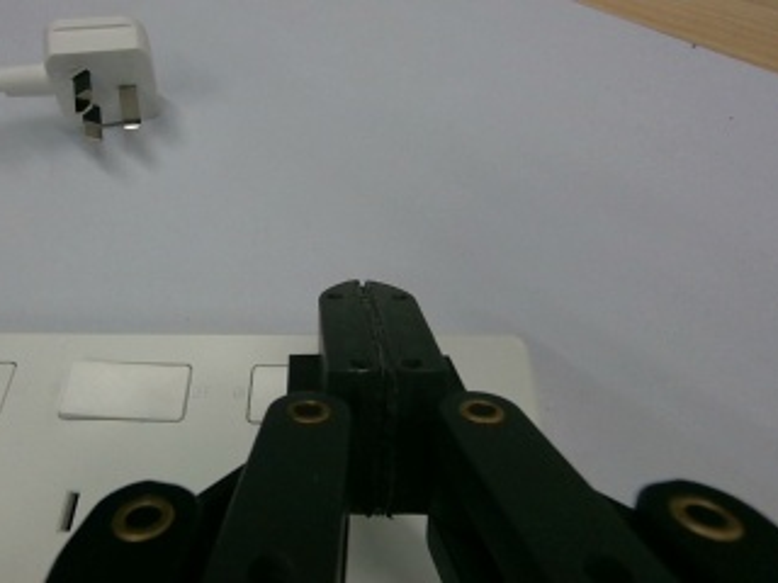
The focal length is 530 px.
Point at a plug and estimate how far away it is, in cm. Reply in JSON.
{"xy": [98, 66], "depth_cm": 18.1}
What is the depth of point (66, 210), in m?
0.18
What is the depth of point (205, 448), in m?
0.11
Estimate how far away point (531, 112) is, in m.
0.20
